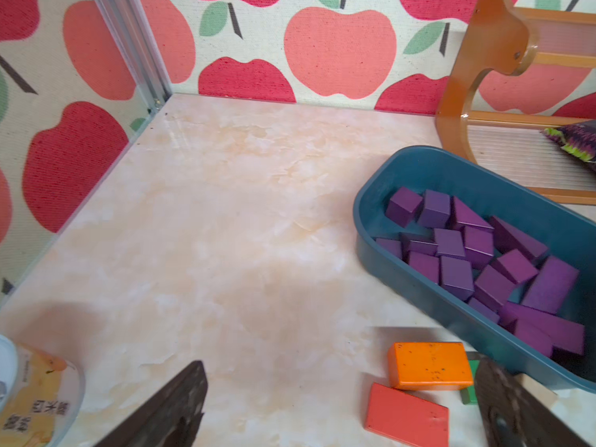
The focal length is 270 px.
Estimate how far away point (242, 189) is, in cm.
34.3
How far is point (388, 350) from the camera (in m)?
0.240
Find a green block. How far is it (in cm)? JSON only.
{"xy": [467, 392], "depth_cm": 21.4}
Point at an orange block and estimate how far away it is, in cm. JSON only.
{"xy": [427, 366], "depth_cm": 20.8}
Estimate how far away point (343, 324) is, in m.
0.251
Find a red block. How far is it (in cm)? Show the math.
Position in the image: (403, 417)
Edge pixels: (368, 405), (448, 434)
Span in pixels = √((448 - 368)² + (434 - 405)²) = 85 px
True span ≈ 6.1 cm
Depth = focal length · true span / span in pixels = 270 · 6.1 / 85 = 19.4 cm
